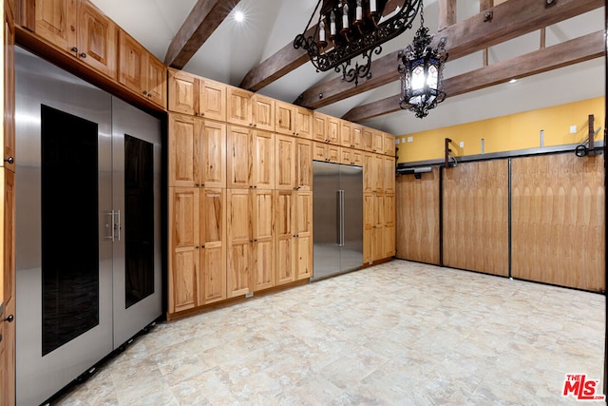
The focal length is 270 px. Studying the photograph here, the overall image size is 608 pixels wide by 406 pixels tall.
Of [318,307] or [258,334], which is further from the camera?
[318,307]

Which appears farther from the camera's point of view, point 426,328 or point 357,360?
point 426,328

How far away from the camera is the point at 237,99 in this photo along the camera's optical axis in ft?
11.3

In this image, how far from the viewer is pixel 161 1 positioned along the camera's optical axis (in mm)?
2576

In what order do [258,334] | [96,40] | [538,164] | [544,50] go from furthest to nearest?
[538,164] > [544,50] > [258,334] > [96,40]

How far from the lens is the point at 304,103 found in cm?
435

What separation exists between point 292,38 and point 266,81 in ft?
2.02

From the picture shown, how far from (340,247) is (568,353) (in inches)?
118

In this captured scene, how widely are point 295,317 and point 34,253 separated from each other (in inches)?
92.9

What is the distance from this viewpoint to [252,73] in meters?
3.57

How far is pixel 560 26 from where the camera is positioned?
10.8ft

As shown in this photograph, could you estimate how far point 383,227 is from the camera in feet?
18.4

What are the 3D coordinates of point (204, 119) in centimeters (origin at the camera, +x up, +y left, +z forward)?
(101, 119, 320)

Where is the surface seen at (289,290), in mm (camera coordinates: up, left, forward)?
(-1321, 223, 4016)

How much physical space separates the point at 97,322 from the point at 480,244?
18.4 feet

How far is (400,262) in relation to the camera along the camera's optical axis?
572 cm

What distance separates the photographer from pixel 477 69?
3746 millimetres

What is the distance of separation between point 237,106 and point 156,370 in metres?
2.95

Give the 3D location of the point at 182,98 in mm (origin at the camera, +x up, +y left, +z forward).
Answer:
(1187, 1376, 3020)

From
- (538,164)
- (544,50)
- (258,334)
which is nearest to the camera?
(258,334)

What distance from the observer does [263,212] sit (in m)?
3.74

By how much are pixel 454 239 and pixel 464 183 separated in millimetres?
1082
